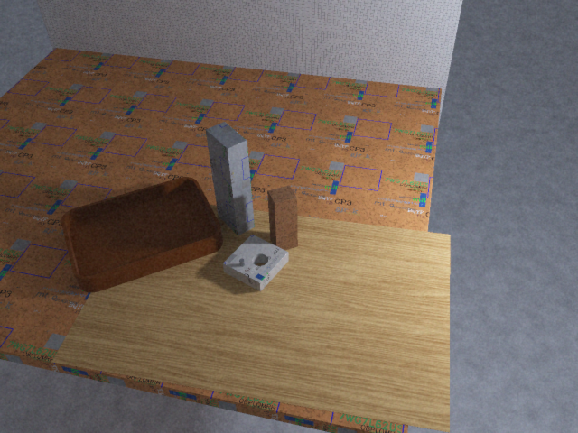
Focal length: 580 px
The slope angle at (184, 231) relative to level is 0°.
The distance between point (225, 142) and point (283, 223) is 18.9 cm.
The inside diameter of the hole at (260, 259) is 3.1 cm.
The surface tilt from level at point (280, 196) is 1°.
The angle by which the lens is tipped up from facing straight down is 46°.
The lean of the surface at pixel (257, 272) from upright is 90°.
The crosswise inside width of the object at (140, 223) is 19.6 cm.
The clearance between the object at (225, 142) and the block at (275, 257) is 3.5 cm.
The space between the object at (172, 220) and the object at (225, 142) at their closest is 1.5 cm.
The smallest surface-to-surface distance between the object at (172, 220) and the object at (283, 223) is 9.7 cm.
